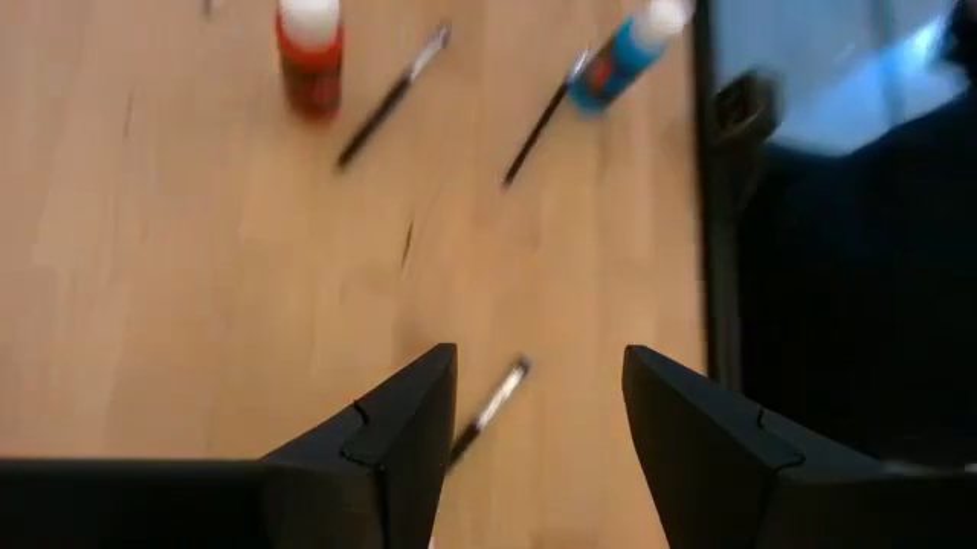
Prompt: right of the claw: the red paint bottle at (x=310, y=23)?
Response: no

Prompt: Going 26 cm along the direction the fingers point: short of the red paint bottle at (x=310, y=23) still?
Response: no

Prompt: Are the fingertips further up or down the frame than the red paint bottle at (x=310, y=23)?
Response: down

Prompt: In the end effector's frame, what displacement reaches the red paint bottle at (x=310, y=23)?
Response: left 9.4 cm; up 8.9 cm; forward 15.3 cm

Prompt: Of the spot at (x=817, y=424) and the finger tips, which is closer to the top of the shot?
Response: the finger tips

